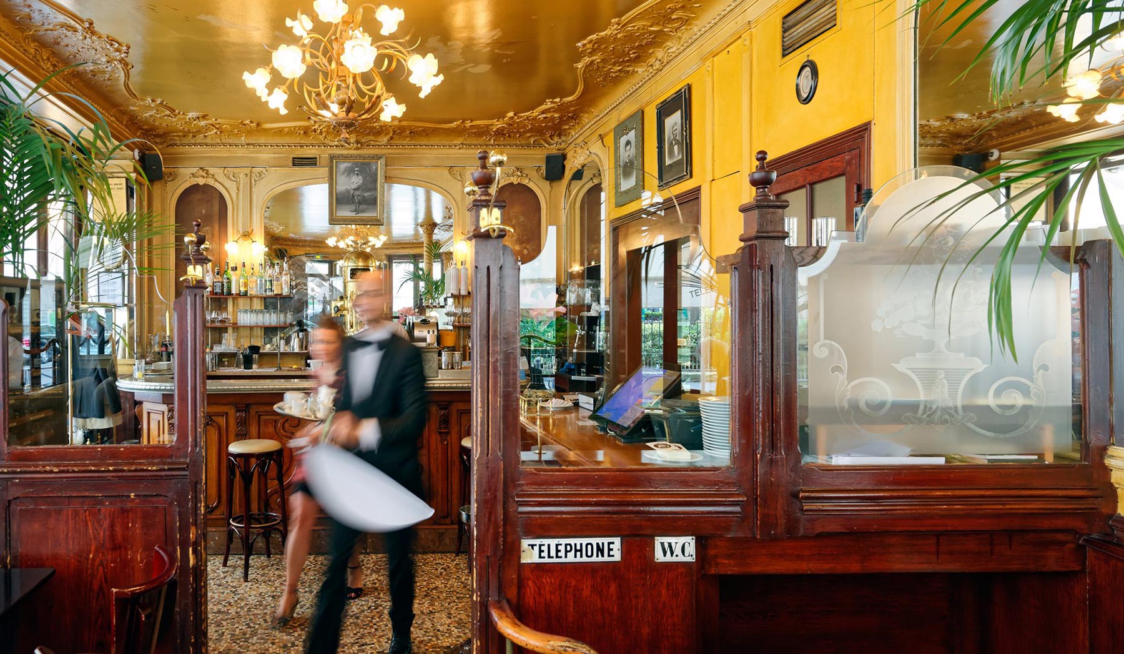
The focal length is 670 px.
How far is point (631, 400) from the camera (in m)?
2.47
